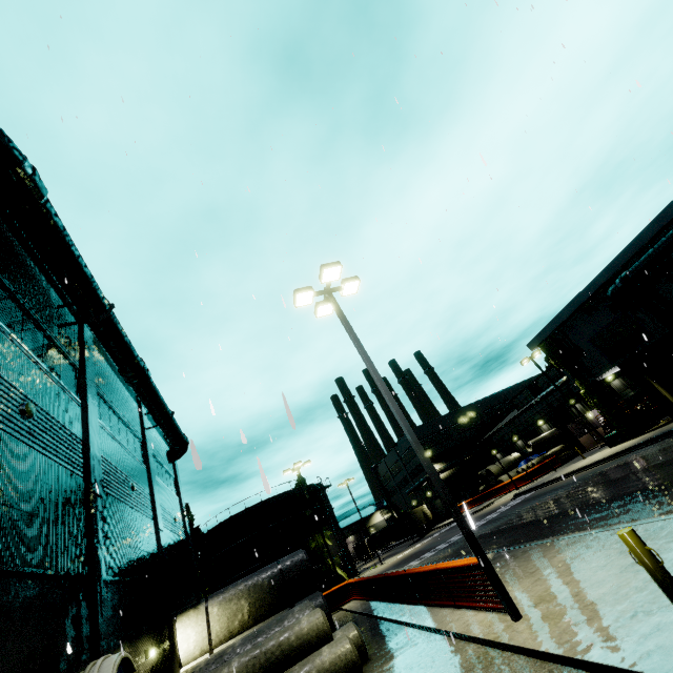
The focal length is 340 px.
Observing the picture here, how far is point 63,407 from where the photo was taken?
11086mm

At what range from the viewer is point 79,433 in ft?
38.4

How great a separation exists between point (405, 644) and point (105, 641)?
8273 mm

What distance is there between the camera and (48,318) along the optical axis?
39.0ft

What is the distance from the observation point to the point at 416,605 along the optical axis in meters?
12.2

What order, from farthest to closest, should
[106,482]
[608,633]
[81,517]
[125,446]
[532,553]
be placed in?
[125,446], [106,482], [532,553], [81,517], [608,633]

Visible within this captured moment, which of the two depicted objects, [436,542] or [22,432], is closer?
[22,432]

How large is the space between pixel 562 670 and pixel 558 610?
5.53 feet

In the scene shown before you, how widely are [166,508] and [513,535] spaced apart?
19.8 meters

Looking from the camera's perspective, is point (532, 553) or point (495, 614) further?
point (532, 553)

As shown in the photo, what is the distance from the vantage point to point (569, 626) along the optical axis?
5680 mm

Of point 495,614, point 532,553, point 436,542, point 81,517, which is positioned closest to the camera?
point 495,614

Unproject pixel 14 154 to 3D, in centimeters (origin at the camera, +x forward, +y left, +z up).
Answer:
(841, 805, 456)

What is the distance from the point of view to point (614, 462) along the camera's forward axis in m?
22.5

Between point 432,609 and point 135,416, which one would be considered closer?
point 432,609

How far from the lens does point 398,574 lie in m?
13.2

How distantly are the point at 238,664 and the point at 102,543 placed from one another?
5498mm

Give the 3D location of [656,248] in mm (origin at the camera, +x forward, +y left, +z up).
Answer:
(21469, -20429, 5602)

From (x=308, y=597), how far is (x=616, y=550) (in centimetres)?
1142

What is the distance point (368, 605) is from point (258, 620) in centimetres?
680

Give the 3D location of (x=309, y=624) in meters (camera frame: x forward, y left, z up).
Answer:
(9.62, 0.77, -8.23)

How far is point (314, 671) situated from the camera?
8.60 meters

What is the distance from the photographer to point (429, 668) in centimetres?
732
